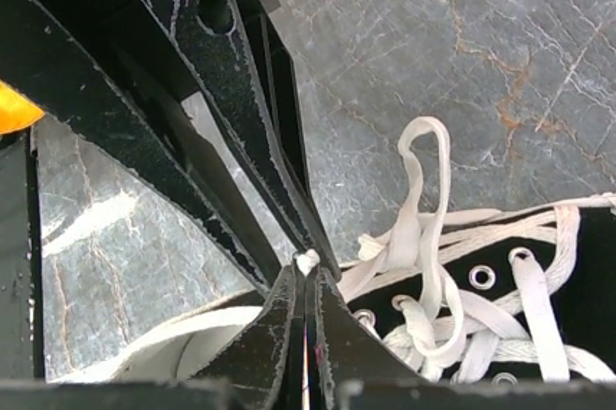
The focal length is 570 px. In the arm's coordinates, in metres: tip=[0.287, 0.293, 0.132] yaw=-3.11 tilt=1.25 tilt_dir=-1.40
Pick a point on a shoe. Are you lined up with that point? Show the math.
Shoe: at (599, 289)
Spot straight below the gripper: (411, 335)
Error right in the image ≈ 0.075 m
Error up in the image ≈ 0.006 m
Image right, in the arm's axes = (cos(yaw), sin(yaw)) = (cos(-3.11), sin(-3.11)) = (-1.000, -0.032)
Image up, in the arm's axes = (-sin(yaw), cos(yaw)) = (0.032, -1.000)
Move = error right * image right + error up * image up = 0.075 * (-1.000, -0.032) + 0.006 * (0.032, -1.000) = (-0.075, -0.008) m
Target = tip + move = (0.287, 0.293) + (-0.075, -0.008) = (0.212, 0.285) m
Distance to move = sqrt((-0.075)^2 + (-0.008)^2) = 0.075 m
Lined up (within 0.02 m)? 0.075 >= 0.02, so no
